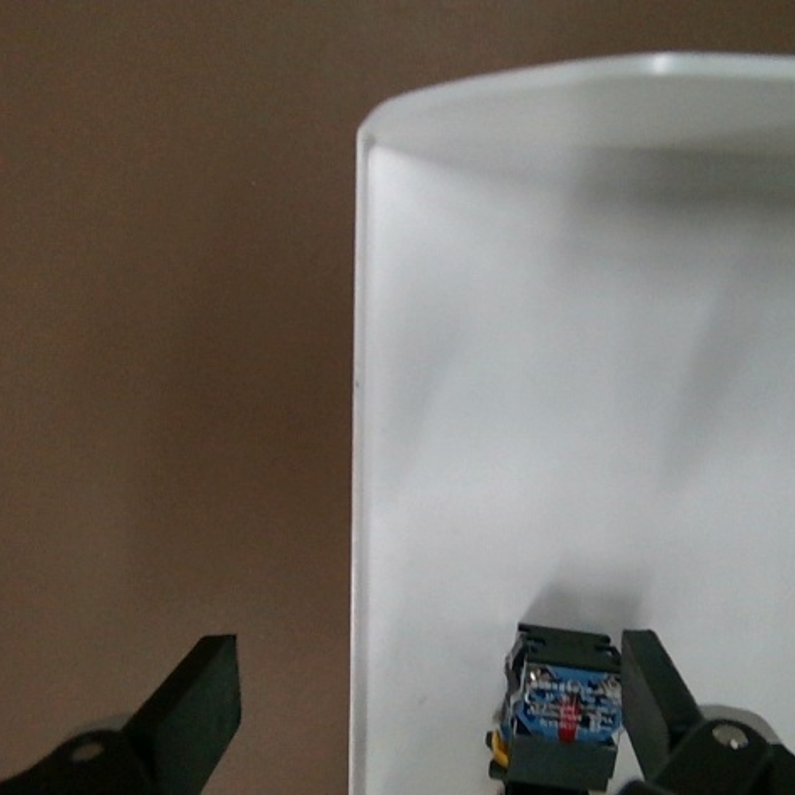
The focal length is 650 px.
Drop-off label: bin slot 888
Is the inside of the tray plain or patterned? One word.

Plain

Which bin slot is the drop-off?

The drop-off is bin slot 888.

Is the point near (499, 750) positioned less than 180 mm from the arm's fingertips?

yes

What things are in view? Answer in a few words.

White tray, small electronic part, gripper fingers, brown surface

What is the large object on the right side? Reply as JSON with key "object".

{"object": "white tray"}

